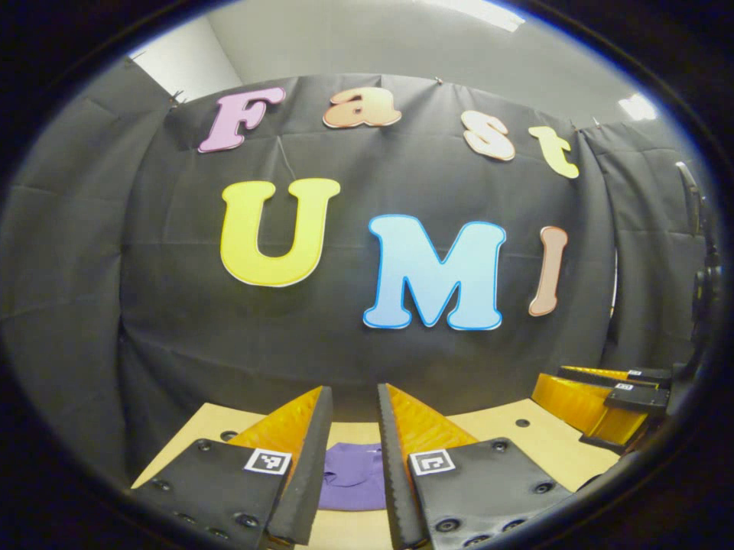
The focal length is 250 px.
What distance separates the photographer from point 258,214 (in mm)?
599

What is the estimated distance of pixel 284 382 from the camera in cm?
59.4

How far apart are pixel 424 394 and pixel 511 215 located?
0.65 meters

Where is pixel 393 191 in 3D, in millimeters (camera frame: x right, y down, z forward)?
(70, -247, 599)

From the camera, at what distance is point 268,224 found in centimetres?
61.0

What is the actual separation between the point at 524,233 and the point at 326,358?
0.72m

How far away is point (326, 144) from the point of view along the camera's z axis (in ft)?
2.04

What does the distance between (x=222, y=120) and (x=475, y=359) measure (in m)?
1.26

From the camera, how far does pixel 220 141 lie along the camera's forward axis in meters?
0.62

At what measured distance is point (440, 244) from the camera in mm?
614

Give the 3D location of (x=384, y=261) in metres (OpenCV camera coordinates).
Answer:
(0.044, -0.037, 0.591)

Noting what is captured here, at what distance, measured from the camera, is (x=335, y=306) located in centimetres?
60.7

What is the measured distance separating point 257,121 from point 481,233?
0.84 m

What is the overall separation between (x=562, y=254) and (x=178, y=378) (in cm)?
137.9

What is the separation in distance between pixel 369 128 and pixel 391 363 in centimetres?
76.4

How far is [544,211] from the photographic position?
2.129 feet

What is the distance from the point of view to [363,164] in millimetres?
611

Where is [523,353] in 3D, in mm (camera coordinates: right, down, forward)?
(515, 284, 644)
